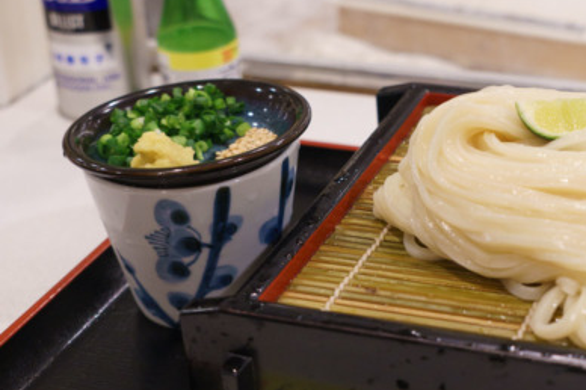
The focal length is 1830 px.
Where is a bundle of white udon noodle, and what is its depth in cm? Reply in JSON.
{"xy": [565, 210], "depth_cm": 62.6}
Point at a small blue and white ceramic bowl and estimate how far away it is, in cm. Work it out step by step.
Pixel: (194, 201)
Edge pixels: (118, 259), (308, 111)
Apparent size = √((308 − 118)² + (259 − 111)²) = 241 px
Actual size ≈ 9.0 cm
Distance from the camera = focal length × actual size / apparent size = 1830 × 9.0 / 241 = 68.3 cm
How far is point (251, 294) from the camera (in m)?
0.61
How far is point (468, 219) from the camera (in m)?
0.63
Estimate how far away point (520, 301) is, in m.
0.62
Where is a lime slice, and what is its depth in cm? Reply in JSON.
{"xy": [565, 115], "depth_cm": 67.7}
